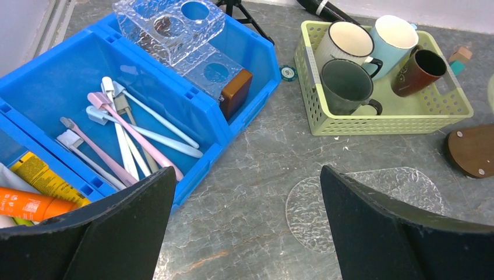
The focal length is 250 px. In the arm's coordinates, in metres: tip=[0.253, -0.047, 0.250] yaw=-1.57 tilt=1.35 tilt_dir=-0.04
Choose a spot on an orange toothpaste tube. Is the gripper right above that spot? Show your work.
Orange toothpaste tube: pixel (31, 206)
Going straight down, the gripper lands at: (219, 228)
Error right in the image ≈ -0.212 m
Error up in the image ≈ 0.010 m
Image right, in the arm's axes = (cos(yaw), sin(yaw)) = (cos(-1.57), sin(-1.57)) = (0.001, -1.000)
Image up, in the arm's axes = (-sin(yaw), cos(yaw)) = (1.000, 0.001)
Move = error right · image right + error up · image up = -0.212 · (0.001, -1.000) + 0.010 · (1.000, 0.001) = (0.010, 0.212) m
Goal = tip + move = (0.253, -0.047) + (0.010, 0.212) = (0.263, 0.165) m
Distance to move = √(0.010² + 0.212²) = 0.212 m
Lined up (within 0.02 m)? 0.212 ≥ 0.02, so no
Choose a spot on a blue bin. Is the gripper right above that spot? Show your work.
Blue bin: pixel (45, 88)
Going straight down, the gripper lands at: (219, 228)
Error right in the image ≈ -0.237 m
Error up in the image ≈ 0.155 m
Image right, in the arm's axes = (cos(yaw), sin(yaw)) = (cos(-1.57), sin(-1.57)) = (0.001, -1.000)
Image up, in the arm's axes = (-sin(yaw), cos(yaw)) = (1.000, 0.001)
Move = error right · image right + error up · image up = -0.237 · (0.001, -1.000) + 0.155 · (1.000, 0.001) = (0.155, 0.237) m
Goal = tip + move = (0.253, -0.047) + (0.155, 0.237) = (0.408, 0.190) m
Distance to move = √(0.155² + 0.237²) = 0.283 m
Lined up (within 0.02 m)? 0.283 ≥ 0.02, so no
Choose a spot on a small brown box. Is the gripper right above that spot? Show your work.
Small brown box: pixel (235, 90)
Going straight down, the gripper lands at: (219, 228)
Error right in the image ≈ 0.009 m
Error up in the image ≈ 0.185 m
Image right, in the arm's axes = (cos(yaw), sin(yaw)) = (cos(-1.57), sin(-1.57)) = (0.001, -1.000)
Image up, in the arm's axes = (-sin(yaw), cos(yaw)) = (1.000, 0.001)
Move = error right · image right + error up · image up = 0.009 · (0.001, -1.000) + 0.185 · (1.000, 0.001) = (0.185, -0.009) m
Goal = tip + move = (0.253, -0.047) + (0.185, -0.009) = (0.438, -0.056) m
Distance to move = √(0.185² + (-0.009)²) = 0.185 m
Lined up (within 0.02 m)? 0.185 ≥ 0.02, so no
